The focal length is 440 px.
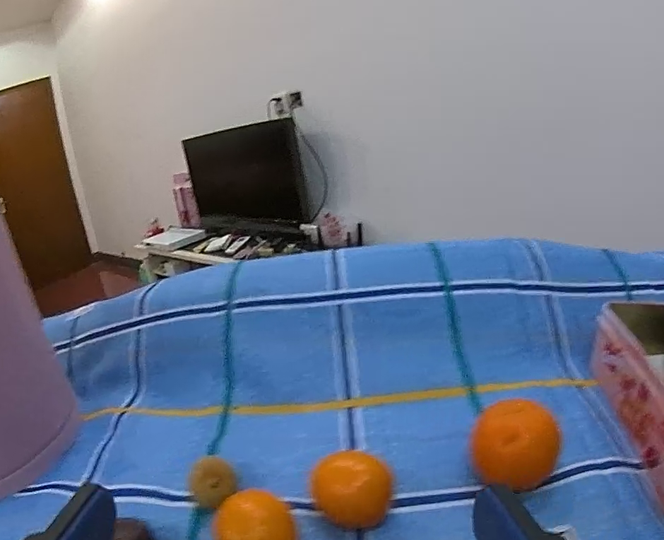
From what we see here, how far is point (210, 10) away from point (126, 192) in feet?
5.58

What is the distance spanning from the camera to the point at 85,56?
2875 mm

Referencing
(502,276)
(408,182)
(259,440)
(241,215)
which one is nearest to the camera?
(259,440)

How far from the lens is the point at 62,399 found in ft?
0.81

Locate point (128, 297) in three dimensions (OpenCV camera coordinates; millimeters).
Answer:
(-171, 18, 336)

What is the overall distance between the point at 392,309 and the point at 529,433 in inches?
5.54

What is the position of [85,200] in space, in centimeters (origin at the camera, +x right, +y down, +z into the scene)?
(-237.3, -79.9, 374.8)

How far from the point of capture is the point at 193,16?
194.0 centimetres

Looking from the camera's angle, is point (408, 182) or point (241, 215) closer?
point (408, 182)

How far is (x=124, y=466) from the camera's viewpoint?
20.9 centimetres

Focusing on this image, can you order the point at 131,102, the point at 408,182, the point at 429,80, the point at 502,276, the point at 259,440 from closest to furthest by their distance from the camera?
1. the point at 259,440
2. the point at 502,276
3. the point at 429,80
4. the point at 408,182
5. the point at 131,102

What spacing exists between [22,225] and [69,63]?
1.60 metres

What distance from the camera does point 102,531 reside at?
81 millimetres

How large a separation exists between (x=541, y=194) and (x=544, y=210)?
5.1 cm

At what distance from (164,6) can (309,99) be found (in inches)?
49.91

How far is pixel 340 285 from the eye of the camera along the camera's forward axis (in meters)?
0.31

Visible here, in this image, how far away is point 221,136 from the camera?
187.6cm

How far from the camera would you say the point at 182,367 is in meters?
0.29

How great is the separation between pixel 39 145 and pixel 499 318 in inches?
174.70

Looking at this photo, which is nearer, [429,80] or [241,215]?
[429,80]

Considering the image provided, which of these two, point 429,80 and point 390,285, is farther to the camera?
point 429,80

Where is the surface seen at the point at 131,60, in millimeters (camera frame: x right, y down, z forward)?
(-1274, -1490, 2453)

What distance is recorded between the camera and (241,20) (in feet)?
5.79
